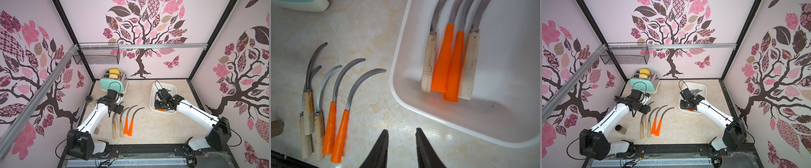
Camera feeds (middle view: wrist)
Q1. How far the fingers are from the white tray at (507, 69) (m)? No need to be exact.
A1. 0.25 m.

